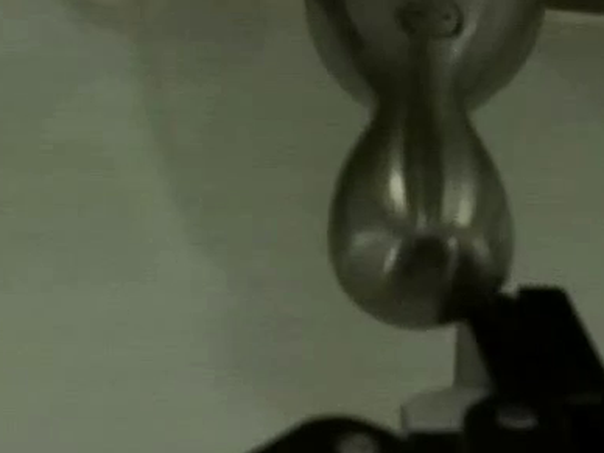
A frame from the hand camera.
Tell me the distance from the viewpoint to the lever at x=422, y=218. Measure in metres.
0.180 m
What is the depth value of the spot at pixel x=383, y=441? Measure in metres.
0.122 m
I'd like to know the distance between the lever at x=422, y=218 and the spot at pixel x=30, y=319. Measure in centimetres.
19.5 cm
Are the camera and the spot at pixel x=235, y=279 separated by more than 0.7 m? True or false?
false
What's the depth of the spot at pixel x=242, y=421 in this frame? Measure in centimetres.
34.4 cm
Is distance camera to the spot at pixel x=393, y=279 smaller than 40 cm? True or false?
true
